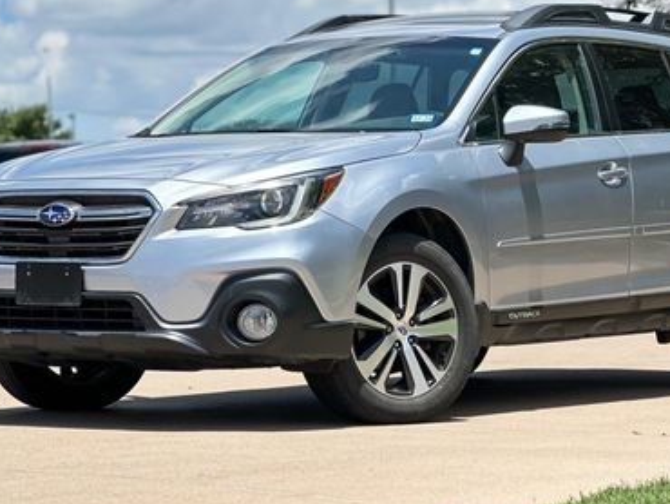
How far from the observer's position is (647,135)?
12.4m

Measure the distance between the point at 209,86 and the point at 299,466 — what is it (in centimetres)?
362

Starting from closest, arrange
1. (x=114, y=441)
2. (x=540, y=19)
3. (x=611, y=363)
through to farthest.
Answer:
1. (x=114, y=441)
2. (x=540, y=19)
3. (x=611, y=363)

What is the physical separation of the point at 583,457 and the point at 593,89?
315 cm

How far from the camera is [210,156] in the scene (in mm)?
10523

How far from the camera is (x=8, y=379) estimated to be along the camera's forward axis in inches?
456

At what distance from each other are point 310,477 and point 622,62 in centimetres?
440

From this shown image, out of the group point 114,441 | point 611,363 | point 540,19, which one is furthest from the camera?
point 611,363

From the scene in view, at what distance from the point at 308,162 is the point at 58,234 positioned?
1131mm

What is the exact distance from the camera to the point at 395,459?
9332mm

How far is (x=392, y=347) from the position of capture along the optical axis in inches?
419

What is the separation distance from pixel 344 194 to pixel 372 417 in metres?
1.02

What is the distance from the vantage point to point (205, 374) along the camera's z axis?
1472 centimetres

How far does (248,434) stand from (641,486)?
283 cm

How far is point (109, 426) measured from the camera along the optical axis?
10.8 metres

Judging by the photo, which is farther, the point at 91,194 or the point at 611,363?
the point at 611,363

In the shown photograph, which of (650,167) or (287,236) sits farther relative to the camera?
(650,167)

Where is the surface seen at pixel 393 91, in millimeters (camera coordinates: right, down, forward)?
(276, -751, 11351)

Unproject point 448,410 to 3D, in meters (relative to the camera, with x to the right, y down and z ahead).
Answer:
(0.54, 0.76, 11.57)

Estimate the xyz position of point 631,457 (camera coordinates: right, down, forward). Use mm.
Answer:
(1155, 802, 9449)

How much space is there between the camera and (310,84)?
11.6 meters

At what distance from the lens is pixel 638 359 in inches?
609
